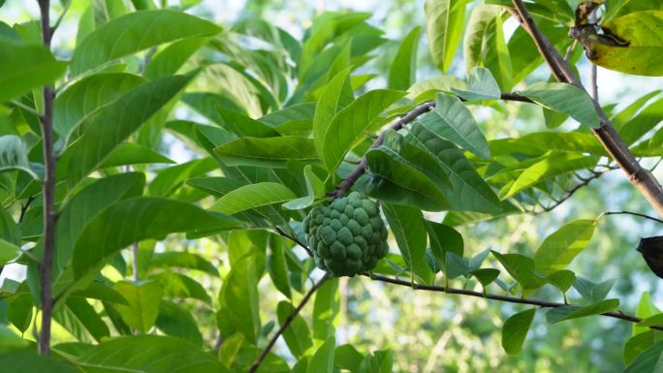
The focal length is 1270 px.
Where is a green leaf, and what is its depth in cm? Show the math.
Pixel: (137, 229)
Endpoints: (75, 246), (234, 221)
Apparent size = √((234 − 75)² + (246 − 221)²) = 161 px
Real size ≈ 11.6 cm
Distance = focal length × real size / apparent size = 1270 × 11.6 / 161 = 91.5 cm
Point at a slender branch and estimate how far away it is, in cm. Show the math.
Pixel: (501, 297)
Endpoints: (370, 277), (661, 326)
Apparent size = √((661 − 370)² + (326 − 277)²) = 295 px
Real size ≈ 28.8 cm
Distance = focal length × real size / apparent size = 1270 × 28.8 / 295 = 124.0 cm
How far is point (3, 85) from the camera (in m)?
0.85
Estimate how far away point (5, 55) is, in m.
0.82
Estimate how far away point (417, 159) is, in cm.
108.9
